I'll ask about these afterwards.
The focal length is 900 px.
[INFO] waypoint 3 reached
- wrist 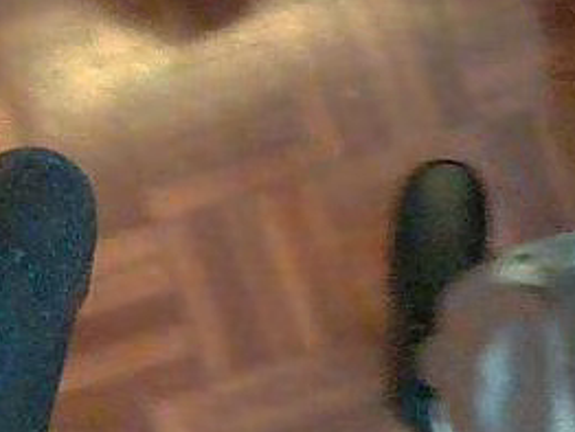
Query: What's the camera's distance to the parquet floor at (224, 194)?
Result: 630 mm
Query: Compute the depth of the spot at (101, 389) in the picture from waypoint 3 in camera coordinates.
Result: 640 mm
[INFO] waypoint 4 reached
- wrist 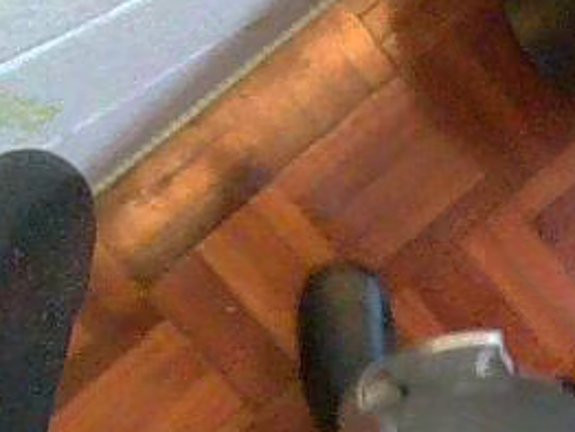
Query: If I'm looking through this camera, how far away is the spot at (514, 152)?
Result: 660 mm
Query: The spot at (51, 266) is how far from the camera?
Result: 89 mm
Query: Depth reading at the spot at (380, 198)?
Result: 655 mm
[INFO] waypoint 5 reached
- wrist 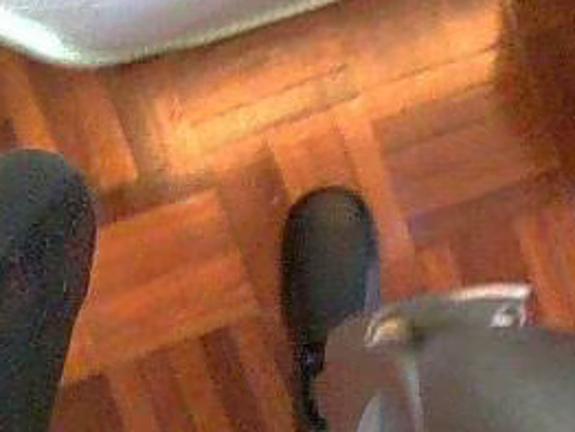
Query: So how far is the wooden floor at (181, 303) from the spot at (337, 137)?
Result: 167 mm
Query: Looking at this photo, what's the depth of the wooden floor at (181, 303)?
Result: 655 mm
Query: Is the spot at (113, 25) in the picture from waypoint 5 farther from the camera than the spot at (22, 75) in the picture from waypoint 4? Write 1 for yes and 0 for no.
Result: 1
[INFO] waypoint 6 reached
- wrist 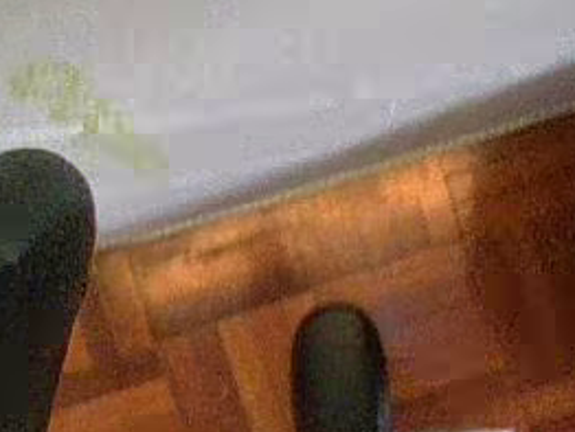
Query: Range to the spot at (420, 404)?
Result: 670 mm
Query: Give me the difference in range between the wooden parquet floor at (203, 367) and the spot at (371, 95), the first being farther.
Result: 340 mm
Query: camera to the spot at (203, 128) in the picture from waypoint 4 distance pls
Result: 641 mm
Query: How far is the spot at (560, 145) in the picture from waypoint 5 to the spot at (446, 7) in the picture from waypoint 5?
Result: 134 mm
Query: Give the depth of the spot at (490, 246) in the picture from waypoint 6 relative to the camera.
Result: 673 mm
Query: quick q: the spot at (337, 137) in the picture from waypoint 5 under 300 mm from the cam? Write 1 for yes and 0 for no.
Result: 0
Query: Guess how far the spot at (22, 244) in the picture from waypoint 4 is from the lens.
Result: 81 mm
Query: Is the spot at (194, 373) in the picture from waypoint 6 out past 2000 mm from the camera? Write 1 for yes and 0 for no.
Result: 0
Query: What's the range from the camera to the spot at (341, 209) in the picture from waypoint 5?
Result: 634 mm
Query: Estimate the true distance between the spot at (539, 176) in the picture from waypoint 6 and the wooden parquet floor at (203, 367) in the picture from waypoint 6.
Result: 293 mm
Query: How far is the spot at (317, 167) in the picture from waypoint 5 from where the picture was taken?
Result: 649 mm
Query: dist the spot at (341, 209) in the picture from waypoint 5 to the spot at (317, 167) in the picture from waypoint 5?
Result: 38 mm
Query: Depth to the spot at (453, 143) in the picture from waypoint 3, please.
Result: 627 mm
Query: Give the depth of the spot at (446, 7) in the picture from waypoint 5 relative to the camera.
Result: 640 mm
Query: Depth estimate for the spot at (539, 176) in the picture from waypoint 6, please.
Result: 674 mm
